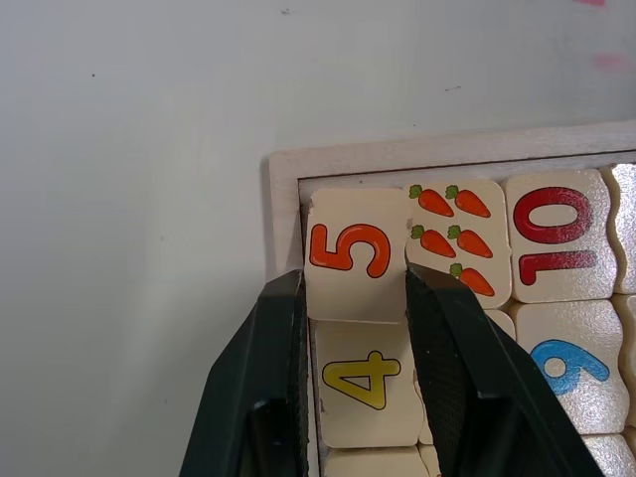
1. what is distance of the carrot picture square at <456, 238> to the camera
10.6 cm
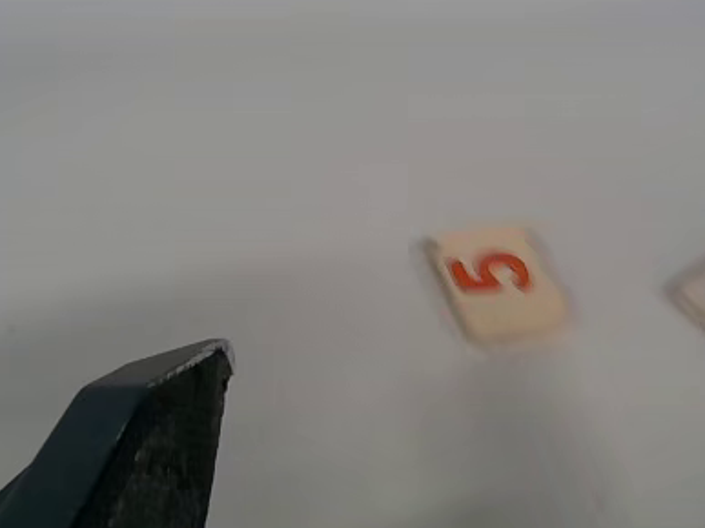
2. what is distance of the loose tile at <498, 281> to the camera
17.5 cm
